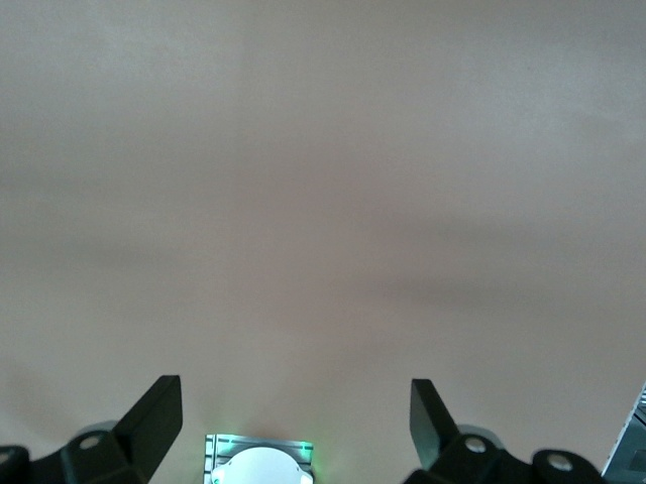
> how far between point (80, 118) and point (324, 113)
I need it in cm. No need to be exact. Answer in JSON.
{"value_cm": 33}
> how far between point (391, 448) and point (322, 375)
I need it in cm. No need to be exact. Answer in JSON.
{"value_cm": 21}
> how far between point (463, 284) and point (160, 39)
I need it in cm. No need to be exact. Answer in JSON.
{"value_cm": 56}
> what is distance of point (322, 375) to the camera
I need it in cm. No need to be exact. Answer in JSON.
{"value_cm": 67}
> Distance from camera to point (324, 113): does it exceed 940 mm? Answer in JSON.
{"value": false}
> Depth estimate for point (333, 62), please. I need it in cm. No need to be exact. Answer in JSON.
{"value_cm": 52}
